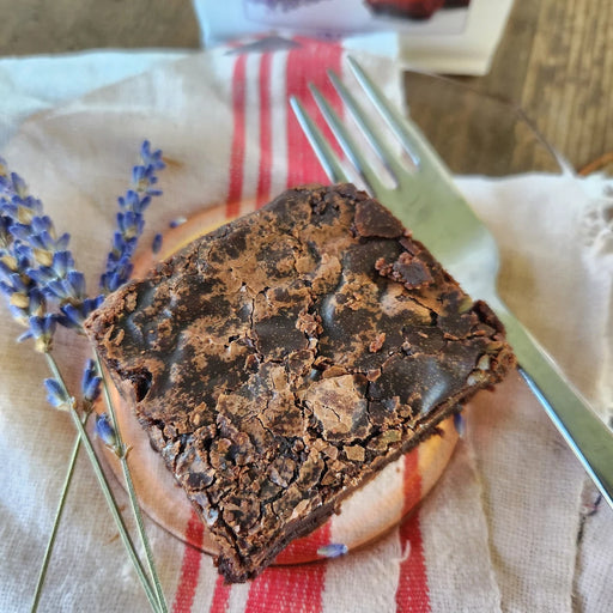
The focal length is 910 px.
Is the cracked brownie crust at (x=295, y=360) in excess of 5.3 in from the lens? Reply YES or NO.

YES

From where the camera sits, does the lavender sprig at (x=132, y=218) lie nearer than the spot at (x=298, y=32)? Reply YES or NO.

YES

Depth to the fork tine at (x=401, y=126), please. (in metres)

0.23 m

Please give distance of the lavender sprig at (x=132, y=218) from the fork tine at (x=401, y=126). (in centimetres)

7 cm

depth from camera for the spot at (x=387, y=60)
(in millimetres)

252 mm

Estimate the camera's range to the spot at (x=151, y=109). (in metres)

0.24 m

